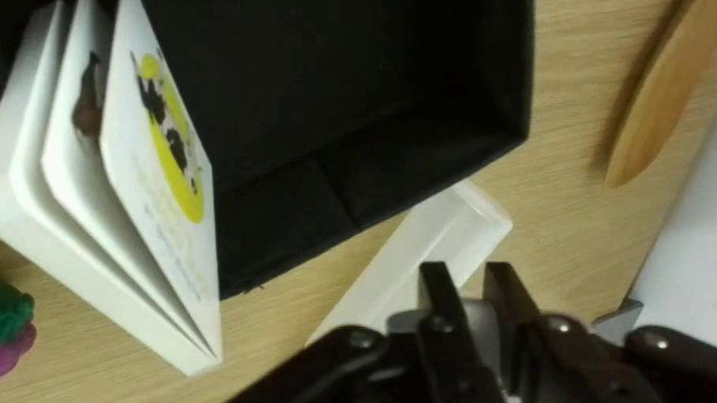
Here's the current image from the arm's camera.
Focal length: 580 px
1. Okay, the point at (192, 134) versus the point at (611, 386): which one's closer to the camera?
Going with the point at (611, 386).
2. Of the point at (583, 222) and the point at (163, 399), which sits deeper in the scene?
Looks like the point at (583, 222).
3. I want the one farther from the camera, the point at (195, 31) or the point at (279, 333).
My answer is the point at (279, 333).
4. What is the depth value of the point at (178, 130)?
That's 8.3 inches.
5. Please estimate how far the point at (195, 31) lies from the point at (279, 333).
That's roughly 8.0 inches.
